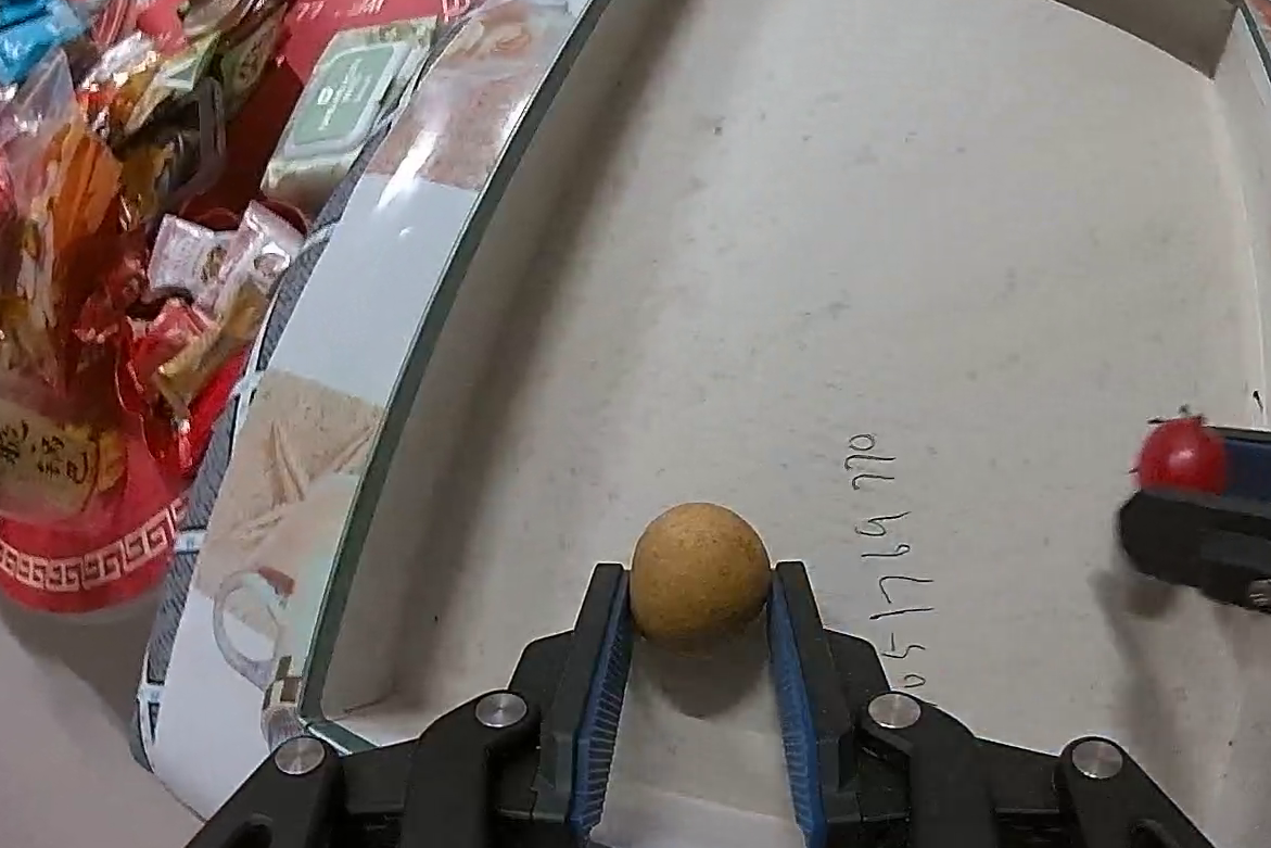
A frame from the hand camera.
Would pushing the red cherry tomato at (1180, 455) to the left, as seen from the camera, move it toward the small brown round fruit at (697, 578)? yes
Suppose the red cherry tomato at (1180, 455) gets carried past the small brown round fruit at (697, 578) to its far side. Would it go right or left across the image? left
